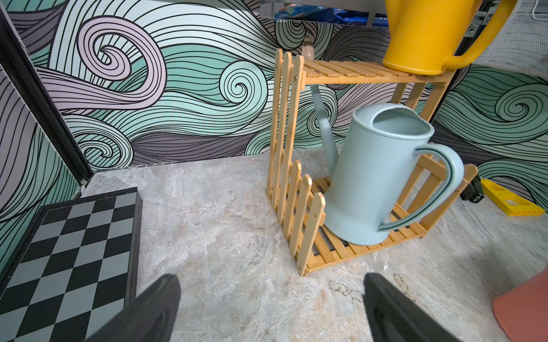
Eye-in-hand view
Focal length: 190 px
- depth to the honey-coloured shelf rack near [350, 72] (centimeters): 27.8
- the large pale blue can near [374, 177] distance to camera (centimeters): 29.5
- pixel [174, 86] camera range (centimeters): 49.3
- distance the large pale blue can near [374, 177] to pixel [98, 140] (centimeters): 65.2
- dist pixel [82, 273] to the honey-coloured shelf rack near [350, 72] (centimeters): 47.2
